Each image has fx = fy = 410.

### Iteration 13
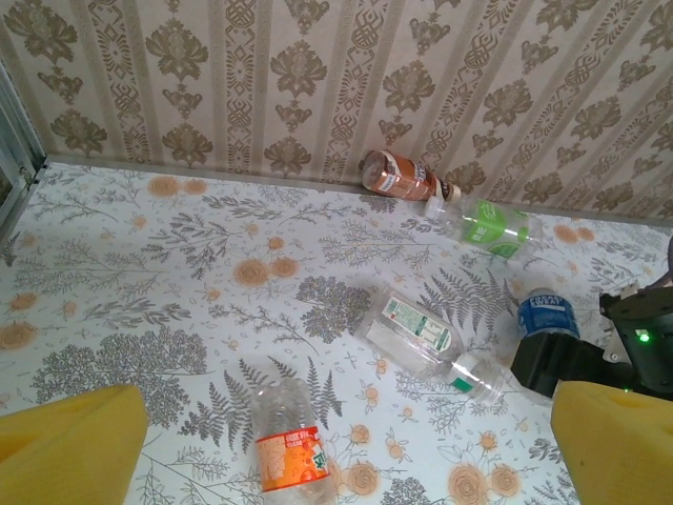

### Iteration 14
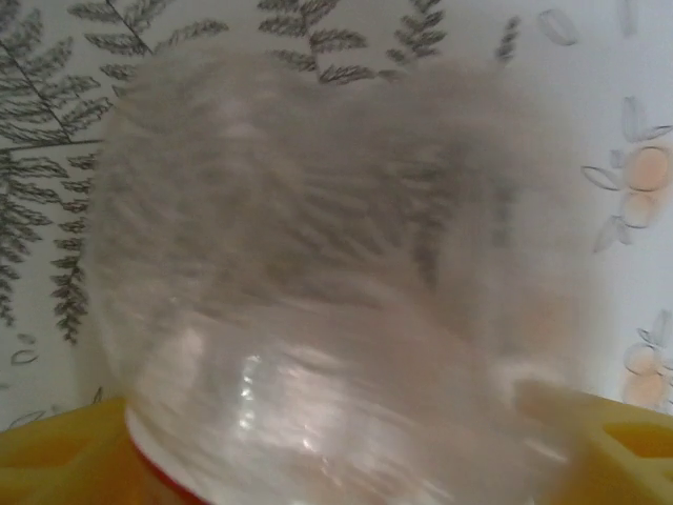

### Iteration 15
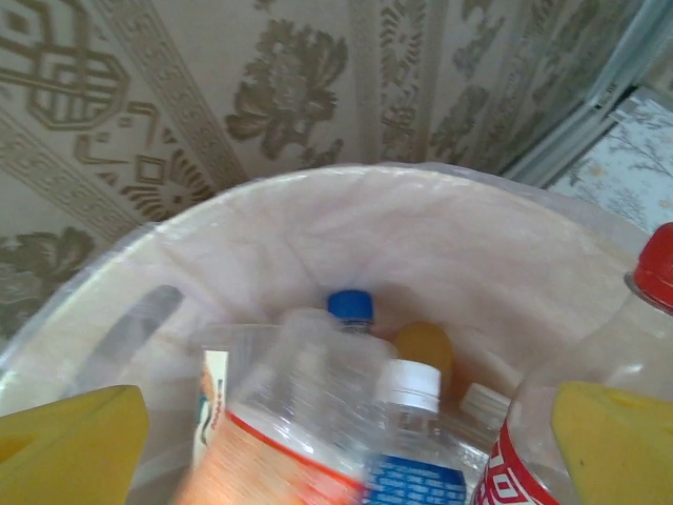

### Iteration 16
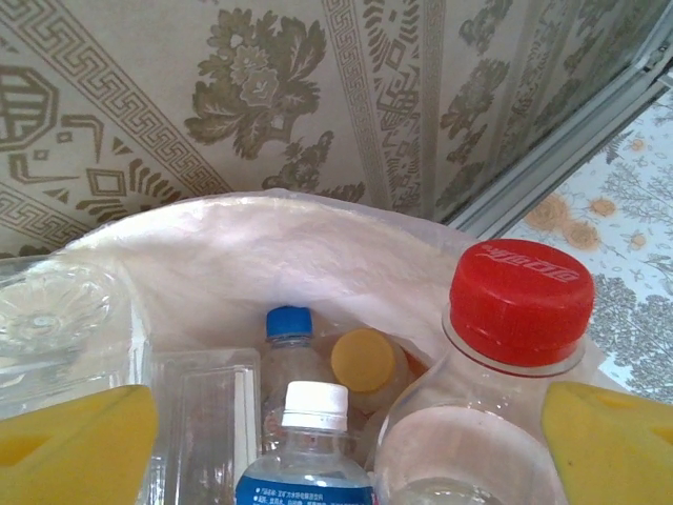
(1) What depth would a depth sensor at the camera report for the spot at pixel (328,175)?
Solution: The camera depth at the spot at pixel (328,175) is 0.252 meters.
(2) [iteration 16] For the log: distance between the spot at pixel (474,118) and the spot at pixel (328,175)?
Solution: Going straight from the spot at pixel (474,118) to the spot at pixel (328,175) covers 0.151 meters.
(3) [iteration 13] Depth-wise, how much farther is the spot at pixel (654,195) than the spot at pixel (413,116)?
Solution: The camera's distance to the spot at pixel (654,195) is greater than its distance to the spot at pixel (413,116) by 0.149 meters.
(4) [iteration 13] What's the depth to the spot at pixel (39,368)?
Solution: The camera is separated from the spot at pixel (39,368) by 0.387 meters.
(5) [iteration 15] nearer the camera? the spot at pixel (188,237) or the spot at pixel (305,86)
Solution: Between the spot at pixel (305,86) and the spot at pixel (188,237), the nearer to the camera turns out to be the spot at pixel (188,237).
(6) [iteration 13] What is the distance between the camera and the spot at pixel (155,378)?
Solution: The camera sees the spot at pixel (155,378) at a depth of 0.403 meters.
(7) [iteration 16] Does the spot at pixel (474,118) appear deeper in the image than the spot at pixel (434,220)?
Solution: nope
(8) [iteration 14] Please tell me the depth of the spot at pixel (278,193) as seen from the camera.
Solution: From where the picture was taken, the spot at pixel (278,193) is about 0.087 meters away.
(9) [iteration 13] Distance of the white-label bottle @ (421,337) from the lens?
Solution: Looking through the camera, the white-label bottle @ (421,337) is about 0.421 meters away.
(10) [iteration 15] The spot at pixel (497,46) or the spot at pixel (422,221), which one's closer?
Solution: Of the spot at pixel (422,221) and the spot at pixel (497,46), the shallower in depth is the spot at pixel (422,221).
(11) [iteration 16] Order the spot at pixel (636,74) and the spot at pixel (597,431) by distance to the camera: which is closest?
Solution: Of the spot at pixel (636,74) and the spot at pixel (597,431), the camera is closer to the spot at pixel (597,431).
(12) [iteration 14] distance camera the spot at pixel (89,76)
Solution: The z-distance from the camera to the spot at pixel (89,76) is 0.078 meters.
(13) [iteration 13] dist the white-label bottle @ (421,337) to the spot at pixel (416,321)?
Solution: As the crow flies, the white-label bottle @ (421,337) to the spot at pixel (416,321) is 0.018 meters.
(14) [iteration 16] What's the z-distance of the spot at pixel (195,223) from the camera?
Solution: The spot at pixel (195,223) sits 0.156 meters from the camera.
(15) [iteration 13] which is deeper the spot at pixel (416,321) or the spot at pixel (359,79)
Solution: In terms of distance to the camera, between the spot at pixel (416,321) and the spot at pixel (359,79) the larger belongs to the spot at pixel (359,79).
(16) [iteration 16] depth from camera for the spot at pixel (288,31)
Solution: The spot at pixel (288,31) is at a depth of 0.156 meters.
